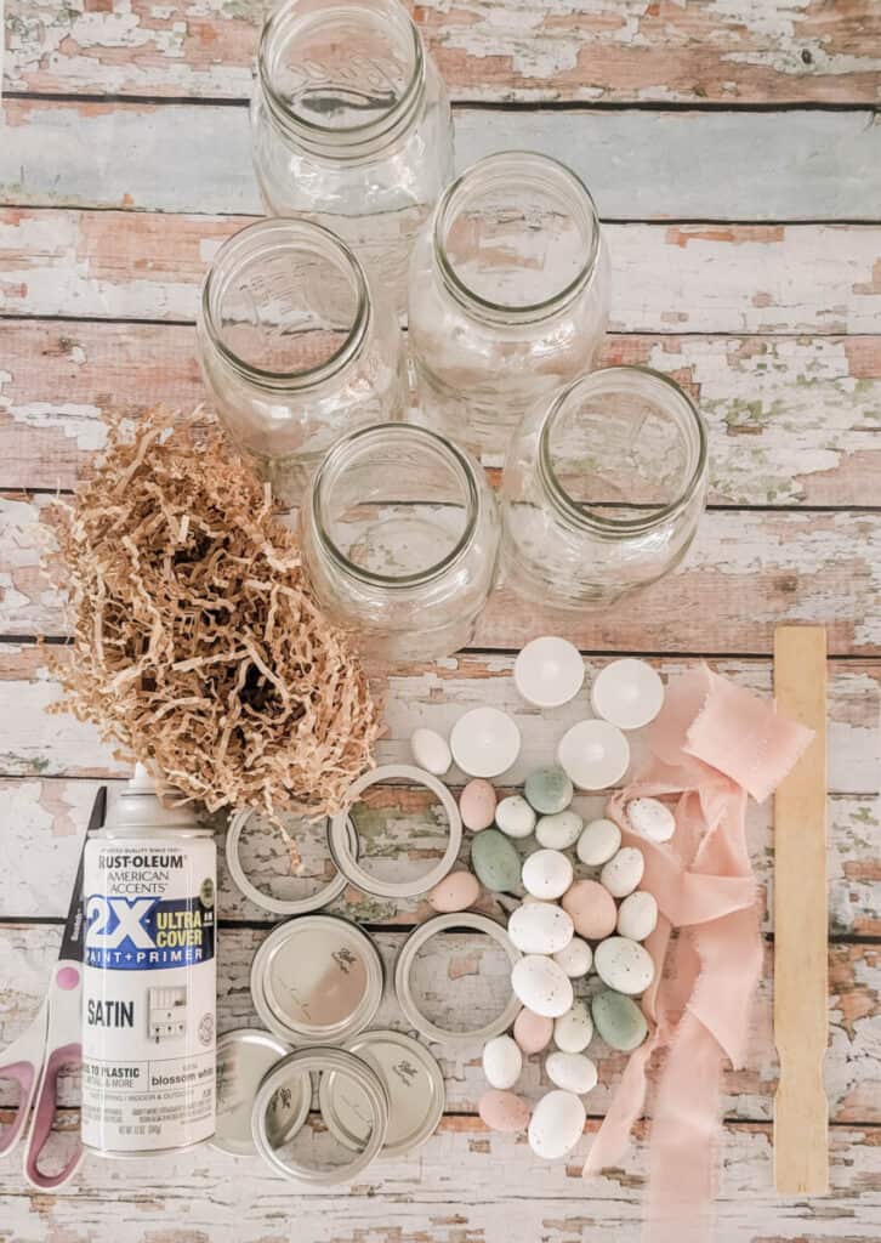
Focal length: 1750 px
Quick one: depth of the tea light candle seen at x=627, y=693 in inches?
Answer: 37.0
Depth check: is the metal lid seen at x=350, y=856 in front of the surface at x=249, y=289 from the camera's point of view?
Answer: No.
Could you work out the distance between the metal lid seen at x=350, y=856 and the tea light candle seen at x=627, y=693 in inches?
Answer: 6.8
